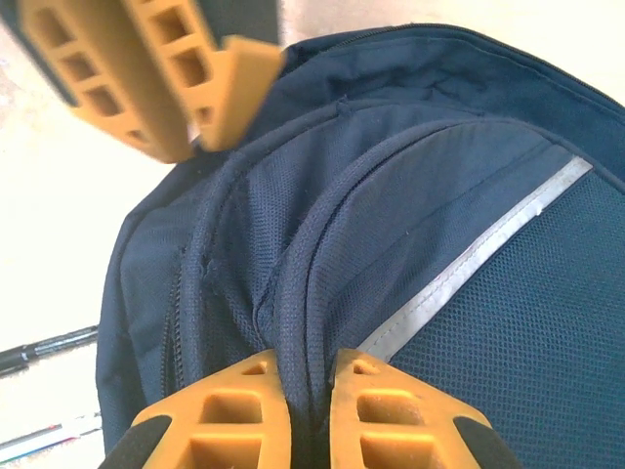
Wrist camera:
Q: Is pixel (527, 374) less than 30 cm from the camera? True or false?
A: True.
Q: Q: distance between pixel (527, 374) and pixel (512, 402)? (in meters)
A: Approx. 0.013 m.
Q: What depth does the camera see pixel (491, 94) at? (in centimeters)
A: Approx. 21.4 cm.
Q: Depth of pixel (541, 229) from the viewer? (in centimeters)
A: Approx. 17.5 cm.
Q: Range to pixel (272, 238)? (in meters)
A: Approx. 0.124 m.
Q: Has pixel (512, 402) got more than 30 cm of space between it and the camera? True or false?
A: False.
